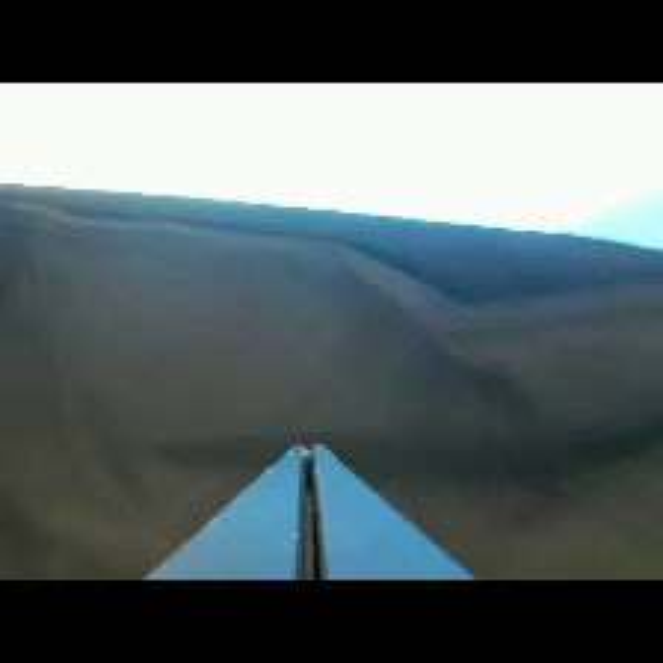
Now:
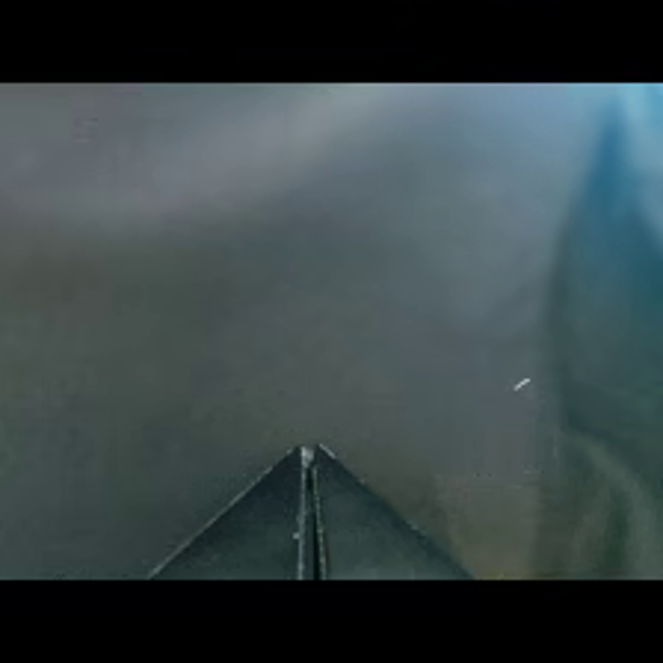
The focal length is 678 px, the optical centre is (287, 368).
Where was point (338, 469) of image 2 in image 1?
on the gripper
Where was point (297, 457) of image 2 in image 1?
on the gripper
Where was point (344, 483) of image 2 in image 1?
on the gripper
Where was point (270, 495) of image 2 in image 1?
on the gripper
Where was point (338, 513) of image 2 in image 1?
on the gripper
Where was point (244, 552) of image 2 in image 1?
on the gripper
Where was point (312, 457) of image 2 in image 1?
on the gripper
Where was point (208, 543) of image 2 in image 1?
on the gripper
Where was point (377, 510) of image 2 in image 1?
on the gripper
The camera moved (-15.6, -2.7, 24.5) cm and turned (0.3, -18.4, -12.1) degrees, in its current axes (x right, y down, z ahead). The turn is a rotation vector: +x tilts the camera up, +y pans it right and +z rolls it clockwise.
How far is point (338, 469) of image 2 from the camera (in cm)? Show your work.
Match in image 1: it moves with the camera, so can't triangulate
Estimated depth ≈ 14.9 cm
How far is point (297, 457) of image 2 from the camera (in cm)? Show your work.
Match in image 1: it moves with the camera, so can't triangulate
Estimated depth ≈ 15.7 cm
